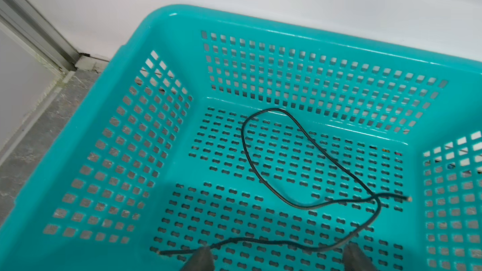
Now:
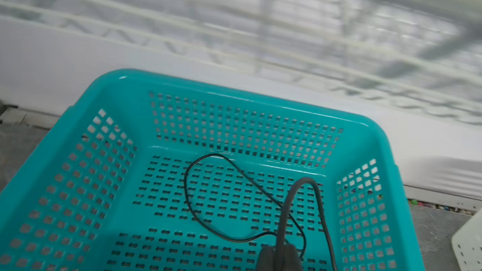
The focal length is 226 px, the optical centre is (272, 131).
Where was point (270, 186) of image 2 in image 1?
[335, 150]
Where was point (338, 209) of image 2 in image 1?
[423, 187]
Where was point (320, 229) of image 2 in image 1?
[397, 208]
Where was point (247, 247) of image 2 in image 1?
[306, 215]
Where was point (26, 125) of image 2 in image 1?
[96, 72]
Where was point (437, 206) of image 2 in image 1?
out of view
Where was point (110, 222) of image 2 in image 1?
[167, 172]
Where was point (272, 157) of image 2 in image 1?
[339, 116]
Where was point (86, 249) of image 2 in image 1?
[145, 196]
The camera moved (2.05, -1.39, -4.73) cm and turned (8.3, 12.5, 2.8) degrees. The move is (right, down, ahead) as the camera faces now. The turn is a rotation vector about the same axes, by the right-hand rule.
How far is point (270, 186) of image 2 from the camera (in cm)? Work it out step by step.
Match in image 1: (335, 150)
Lens distortion: small
Without the rotation = (335, 150) rotated by (-8.3, -12.5, -2.8) degrees = (286, 181)
Parallax in x = 286 - 270 = 16 px
Pixels from centre = 286 - 272 = 14 px
Depth = (focal length * move right - pixels from centre * move ahead) / parallax = (226 * 2.05 - 14 * (-4.73)) / 16 = (463.3 - (-66.22)) / 16 = 529.52 / 16 = 33.1 cm
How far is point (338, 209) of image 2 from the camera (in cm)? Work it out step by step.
Match in image 1: (423, 187)
Lens distortion: small
Without the rotation = (423, 187) rotated by (-8.3, -12.5, -2.8) degrees = (367, 209)
Parallax in x = 367 - 338 = 29 px
Pixels from centre = 367 - 272 = 95 px
Depth = (focal length * move right - pixels from centre * move ahead) / parallax = (226 * 2.05 - 95 * (-4.73)) / 29 = (463.3 - (-449.35)) / 29 = 912.65 / 29 = 31.5 cm
